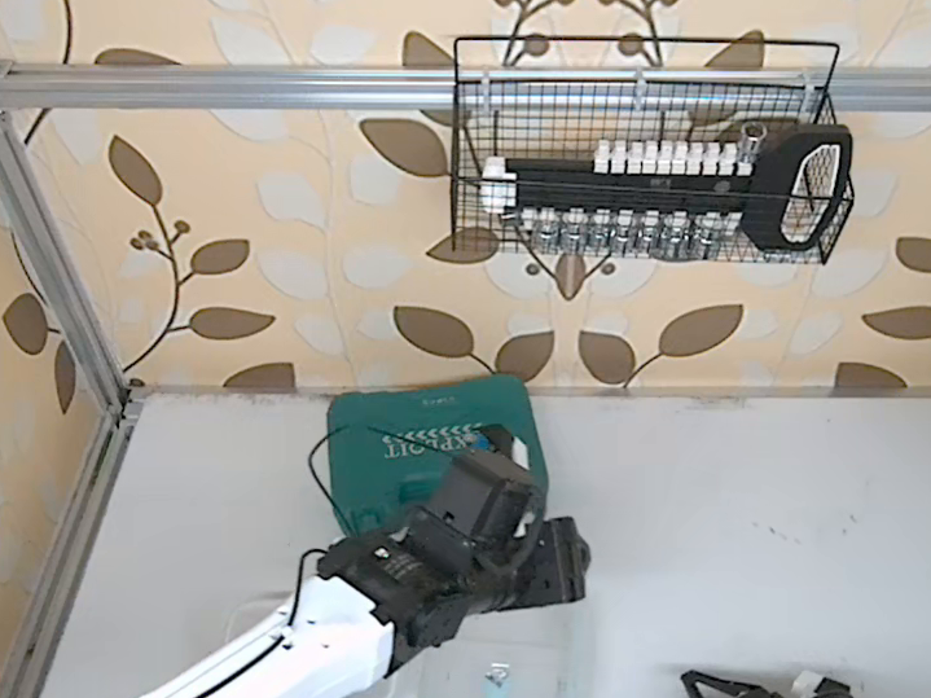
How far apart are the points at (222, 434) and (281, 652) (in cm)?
74.7
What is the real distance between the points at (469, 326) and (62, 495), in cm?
54.5
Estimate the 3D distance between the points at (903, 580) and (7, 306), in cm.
102.6
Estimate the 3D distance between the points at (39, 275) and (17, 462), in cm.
22.1
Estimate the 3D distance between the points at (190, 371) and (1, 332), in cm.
25.4
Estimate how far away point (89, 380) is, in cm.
122.1
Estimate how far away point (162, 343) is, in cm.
121.7
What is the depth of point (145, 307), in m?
1.166
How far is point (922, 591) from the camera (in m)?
1.055
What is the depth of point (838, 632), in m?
1.010
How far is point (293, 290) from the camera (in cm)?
115.0
